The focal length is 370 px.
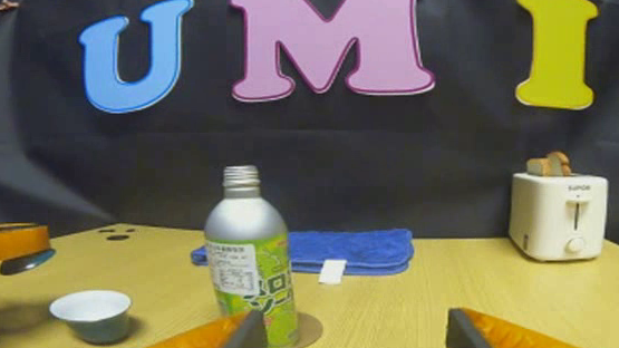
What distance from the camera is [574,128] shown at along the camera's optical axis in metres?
0.52

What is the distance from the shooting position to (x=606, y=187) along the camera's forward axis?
0.36 meters

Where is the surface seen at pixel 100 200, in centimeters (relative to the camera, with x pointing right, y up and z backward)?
(-49.1, -6.3, -72.8)

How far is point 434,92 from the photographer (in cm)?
58.3

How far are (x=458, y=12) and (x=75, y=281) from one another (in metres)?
0.81

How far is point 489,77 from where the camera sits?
55.0cm

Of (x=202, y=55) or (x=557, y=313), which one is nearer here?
(x=557, y=313)

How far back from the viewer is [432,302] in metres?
0.36

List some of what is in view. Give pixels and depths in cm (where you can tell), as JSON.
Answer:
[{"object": "towel", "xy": [351, 250], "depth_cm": 55.2}, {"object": "uncovered cup", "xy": [92, 315]}, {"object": "bottle", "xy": [249, 278], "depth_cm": 24.7}]

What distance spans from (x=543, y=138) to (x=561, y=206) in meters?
0.21

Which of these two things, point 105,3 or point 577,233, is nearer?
point 577,233

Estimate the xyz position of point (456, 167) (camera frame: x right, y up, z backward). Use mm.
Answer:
(265, 14, -604)

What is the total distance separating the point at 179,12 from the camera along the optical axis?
0.63m

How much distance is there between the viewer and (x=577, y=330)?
0.23 meters

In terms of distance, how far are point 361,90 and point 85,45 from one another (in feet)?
2.04

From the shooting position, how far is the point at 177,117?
0.70 meters

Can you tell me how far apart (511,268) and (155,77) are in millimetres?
754

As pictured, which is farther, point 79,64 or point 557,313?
point 79,64
